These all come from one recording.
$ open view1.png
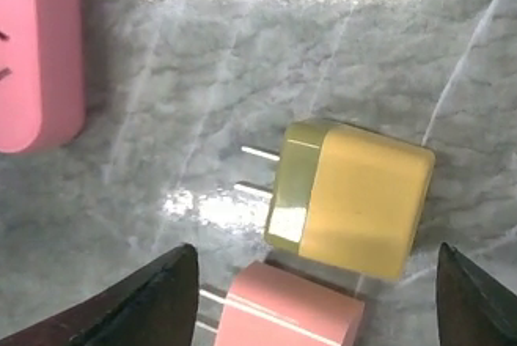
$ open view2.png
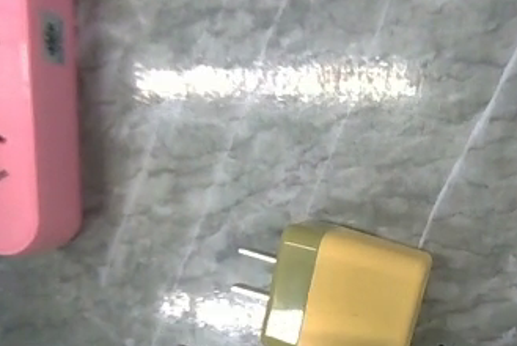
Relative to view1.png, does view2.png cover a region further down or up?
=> Up
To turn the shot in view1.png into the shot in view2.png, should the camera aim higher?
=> Yes
